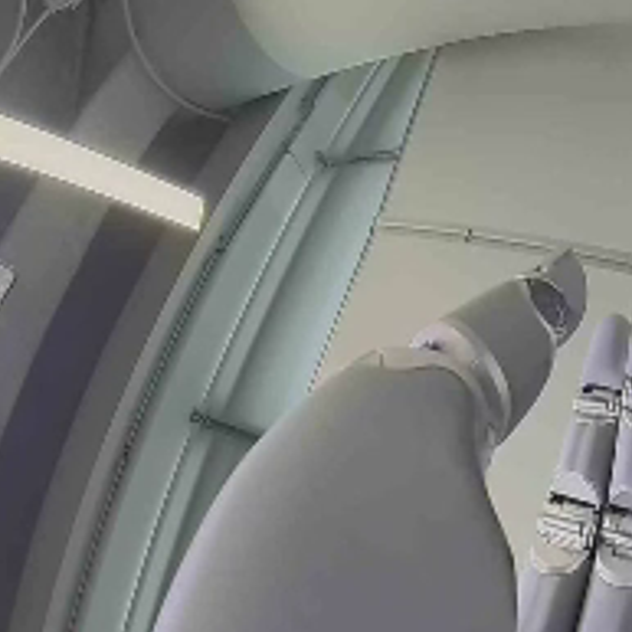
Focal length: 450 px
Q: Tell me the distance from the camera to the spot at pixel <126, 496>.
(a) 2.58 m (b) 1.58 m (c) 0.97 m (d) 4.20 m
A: b
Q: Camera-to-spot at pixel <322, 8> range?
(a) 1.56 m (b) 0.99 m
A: a
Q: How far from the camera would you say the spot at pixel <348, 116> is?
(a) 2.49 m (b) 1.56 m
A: a
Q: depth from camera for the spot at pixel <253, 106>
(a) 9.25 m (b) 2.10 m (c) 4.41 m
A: b
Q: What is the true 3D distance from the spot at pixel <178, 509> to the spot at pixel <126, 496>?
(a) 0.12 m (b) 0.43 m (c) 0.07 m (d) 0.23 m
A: d
